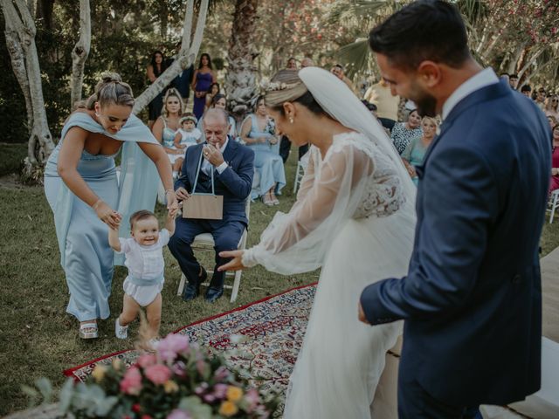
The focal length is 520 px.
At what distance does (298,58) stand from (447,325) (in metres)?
27.3

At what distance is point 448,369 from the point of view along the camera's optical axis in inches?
63.6

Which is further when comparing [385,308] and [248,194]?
[248,194]

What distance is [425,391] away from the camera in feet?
5.55

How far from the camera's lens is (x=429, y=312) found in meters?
1.50

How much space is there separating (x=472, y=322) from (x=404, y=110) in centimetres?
1214

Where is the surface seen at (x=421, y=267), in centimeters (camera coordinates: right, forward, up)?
(41, 149, -17)

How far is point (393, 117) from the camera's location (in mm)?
9195

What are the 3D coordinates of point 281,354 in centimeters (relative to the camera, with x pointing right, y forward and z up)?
(2, 398, -111)

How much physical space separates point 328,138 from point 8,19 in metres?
6.60

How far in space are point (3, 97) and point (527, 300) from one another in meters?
10.9

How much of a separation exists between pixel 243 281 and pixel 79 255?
1.82 m

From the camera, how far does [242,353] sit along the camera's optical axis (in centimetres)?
188

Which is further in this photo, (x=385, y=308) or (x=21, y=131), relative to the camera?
(x=21, y=131)

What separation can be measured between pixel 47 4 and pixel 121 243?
10.6m

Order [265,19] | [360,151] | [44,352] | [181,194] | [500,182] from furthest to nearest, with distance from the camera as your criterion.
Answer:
[265,19]
[181,194]
[44,352]
[360,151]
[500,182]

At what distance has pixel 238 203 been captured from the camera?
5.00 meters

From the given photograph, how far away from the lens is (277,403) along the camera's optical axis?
169 cm

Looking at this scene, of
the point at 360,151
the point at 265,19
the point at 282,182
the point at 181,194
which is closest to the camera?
the point at 360,151

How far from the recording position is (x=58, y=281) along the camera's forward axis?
477cm

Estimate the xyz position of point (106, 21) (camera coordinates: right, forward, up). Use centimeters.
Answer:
(-514, 1559, 561)

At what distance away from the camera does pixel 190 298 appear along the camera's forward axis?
4750 mm

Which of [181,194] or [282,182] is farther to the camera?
[282,182]
